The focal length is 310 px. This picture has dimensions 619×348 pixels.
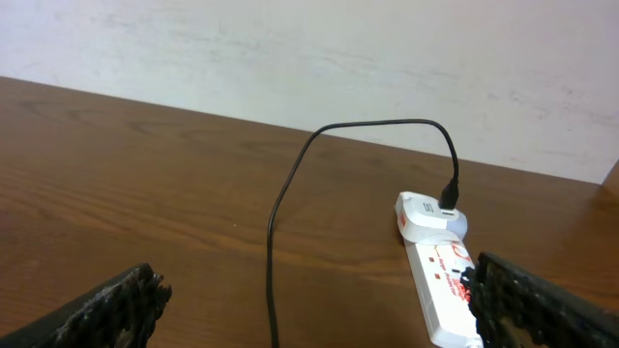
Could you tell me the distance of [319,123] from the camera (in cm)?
62.0

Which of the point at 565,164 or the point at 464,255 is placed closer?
the point at 464,255

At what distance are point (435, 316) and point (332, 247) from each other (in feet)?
0.404

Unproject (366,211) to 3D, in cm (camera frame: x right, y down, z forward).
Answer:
(8.0, 5.2, 42.2)

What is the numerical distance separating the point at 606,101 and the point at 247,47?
25.40 inches

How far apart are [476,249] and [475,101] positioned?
308 mm

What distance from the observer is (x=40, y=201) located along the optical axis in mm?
347

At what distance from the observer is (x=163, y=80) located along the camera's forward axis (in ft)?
1.980

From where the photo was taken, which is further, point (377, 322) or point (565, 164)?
point (565, 164)

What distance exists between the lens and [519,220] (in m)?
0.461

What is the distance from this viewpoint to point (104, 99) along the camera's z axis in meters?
0.612

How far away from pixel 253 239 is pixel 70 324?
0.285 metres

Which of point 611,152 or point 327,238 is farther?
point 611,152

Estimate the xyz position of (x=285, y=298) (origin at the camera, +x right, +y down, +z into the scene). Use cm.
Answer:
(-1.9, 11.5, 28.7)

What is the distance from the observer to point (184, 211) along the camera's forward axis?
369 millimetres

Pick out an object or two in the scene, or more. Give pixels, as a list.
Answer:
- cable [273,217]

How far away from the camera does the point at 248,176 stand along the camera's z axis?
0.453m

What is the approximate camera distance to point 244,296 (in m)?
0.282
